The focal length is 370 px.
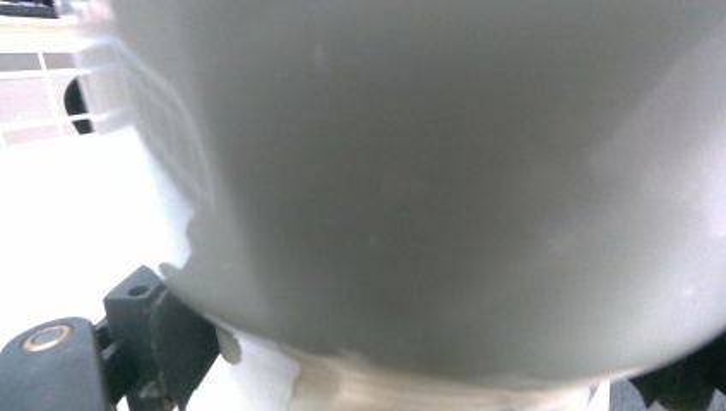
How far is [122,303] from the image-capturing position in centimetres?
6.8

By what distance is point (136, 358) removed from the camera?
69 mm

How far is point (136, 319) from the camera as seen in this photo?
6.8cm
